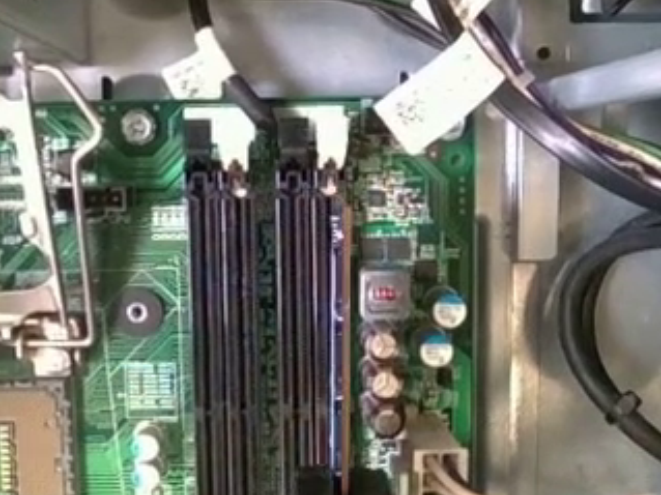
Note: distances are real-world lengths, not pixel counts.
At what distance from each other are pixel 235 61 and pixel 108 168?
40 millimetres

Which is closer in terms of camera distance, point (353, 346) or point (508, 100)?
point (508, 100)

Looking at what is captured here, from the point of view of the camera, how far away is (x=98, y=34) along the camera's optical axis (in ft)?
0.637

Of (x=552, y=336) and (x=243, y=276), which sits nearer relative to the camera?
(x=243, y=276)

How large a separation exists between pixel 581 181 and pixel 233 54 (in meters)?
0.092

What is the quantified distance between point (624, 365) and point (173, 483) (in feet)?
0.391

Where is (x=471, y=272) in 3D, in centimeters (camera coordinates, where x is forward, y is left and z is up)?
(19.8, -3.3, -0.6)

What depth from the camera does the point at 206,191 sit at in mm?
183

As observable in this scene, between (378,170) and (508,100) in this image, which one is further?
(378,170)

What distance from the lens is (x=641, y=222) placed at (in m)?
0.209

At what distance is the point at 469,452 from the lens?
0.672 ft

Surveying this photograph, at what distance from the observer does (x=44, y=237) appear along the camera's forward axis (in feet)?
0.564

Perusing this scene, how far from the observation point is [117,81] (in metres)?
0.196

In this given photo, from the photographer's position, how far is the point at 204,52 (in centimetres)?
18.5

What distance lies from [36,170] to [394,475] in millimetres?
103

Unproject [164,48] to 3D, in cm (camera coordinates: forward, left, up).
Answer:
(19.5, 4.0, 4.8)

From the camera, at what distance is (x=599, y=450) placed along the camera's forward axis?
0.719 feet

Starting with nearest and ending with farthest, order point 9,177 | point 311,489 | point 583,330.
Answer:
point 311,489 < point 9,177 < point 583,330

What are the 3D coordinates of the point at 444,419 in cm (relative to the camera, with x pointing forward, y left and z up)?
(19.9, -2.7, -4.1)

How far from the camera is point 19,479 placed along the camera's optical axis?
193mm

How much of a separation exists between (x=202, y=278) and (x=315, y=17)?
0.224 ft

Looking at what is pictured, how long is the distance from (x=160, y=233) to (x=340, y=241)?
42 mm

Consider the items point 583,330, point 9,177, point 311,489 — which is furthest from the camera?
point 583,330
